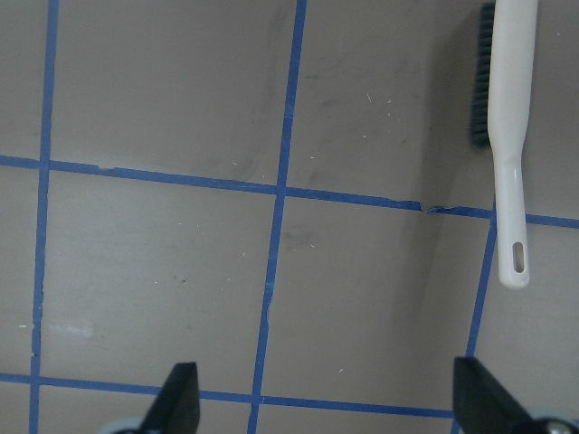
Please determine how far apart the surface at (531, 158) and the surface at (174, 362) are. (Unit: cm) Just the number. 45.0
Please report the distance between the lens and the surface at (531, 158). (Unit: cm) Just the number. 45.2
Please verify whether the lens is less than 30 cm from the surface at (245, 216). No.
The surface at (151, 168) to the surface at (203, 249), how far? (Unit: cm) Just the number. 10.0
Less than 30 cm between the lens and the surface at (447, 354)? No.
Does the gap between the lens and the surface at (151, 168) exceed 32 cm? Yes.
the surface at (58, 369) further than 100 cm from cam No.
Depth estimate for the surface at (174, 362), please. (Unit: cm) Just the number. 46.8
